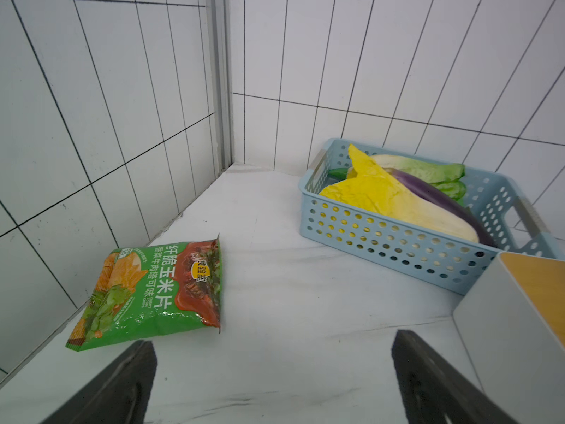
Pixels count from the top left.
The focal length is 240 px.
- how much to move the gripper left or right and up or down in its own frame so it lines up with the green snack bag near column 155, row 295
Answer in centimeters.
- left: 10.9 centimeters, down: 9.6 centimeters
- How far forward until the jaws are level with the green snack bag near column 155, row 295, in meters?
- 0.123 meters
